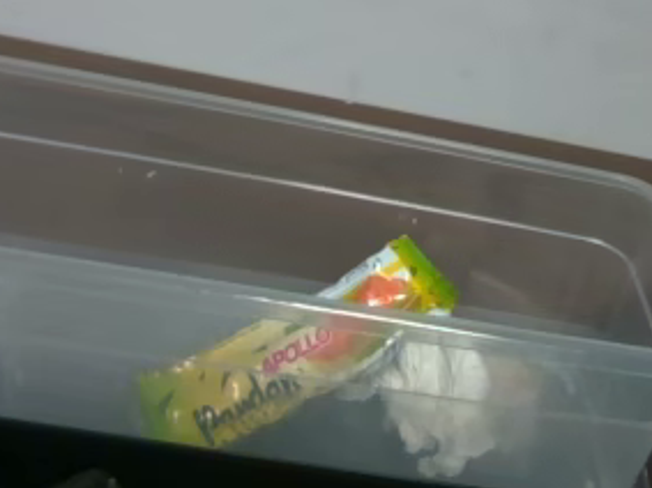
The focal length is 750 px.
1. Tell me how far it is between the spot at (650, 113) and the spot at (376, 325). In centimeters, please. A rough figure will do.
roughly 44 centimeters
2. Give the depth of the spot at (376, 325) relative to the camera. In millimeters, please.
roughly 221 millimeters
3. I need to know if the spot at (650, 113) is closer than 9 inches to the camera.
no
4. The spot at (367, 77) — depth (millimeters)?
roughly 595 millimeters
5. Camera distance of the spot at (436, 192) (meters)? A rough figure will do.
roughly 0.33 meters
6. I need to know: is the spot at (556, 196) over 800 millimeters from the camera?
no
